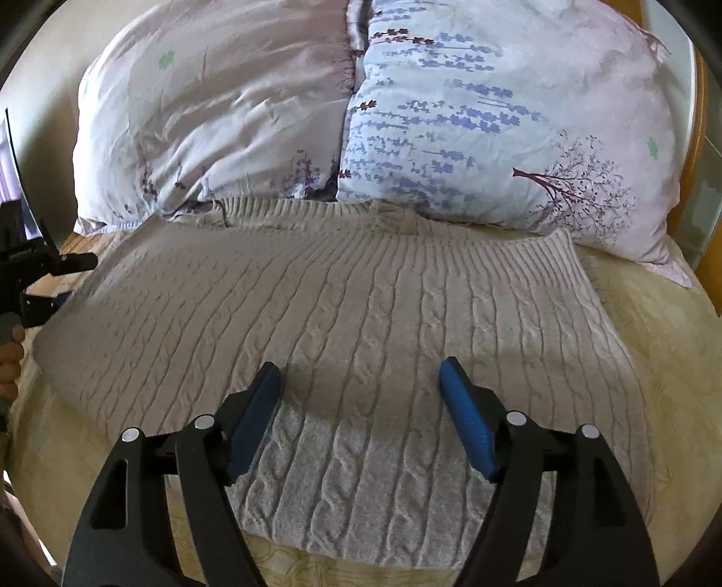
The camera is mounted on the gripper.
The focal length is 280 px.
**camera to pixel x=214, y=198 longer than camera to pixel x=449, y=330? True or false?**
True

**Which of the sweater near x=352, y=316 and pixel x=141, y=191 is at the greater distance from the camera?**
pixel x=141, y=191

**Determine whether pixel x=492, y=366 is positioned at a distance of less than 200 millimetres from the camera. True or false?**
True

**What depth would a depth sensor at the camera report for pixel x=491, y=204? Use mm.**
200

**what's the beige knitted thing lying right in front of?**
the pillows

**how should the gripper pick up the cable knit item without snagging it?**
pinch a fold gently and lift slowly

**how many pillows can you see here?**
there are two pillows.

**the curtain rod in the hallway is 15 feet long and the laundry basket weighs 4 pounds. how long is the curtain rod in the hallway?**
the curtain rod is 15 feet long.

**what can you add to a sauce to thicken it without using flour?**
a cornstarch slurry

